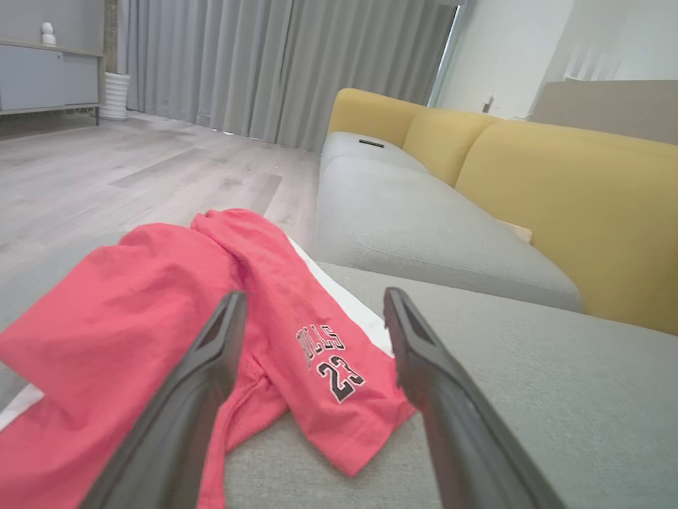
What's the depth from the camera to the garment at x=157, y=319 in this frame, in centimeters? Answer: 21.7
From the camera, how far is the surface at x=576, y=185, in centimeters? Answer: 96.1
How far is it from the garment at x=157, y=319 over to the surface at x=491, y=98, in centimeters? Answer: 252.2
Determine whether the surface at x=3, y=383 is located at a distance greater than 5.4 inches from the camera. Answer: yes
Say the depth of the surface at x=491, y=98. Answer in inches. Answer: 88.9
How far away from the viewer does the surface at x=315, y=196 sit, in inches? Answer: 85.7
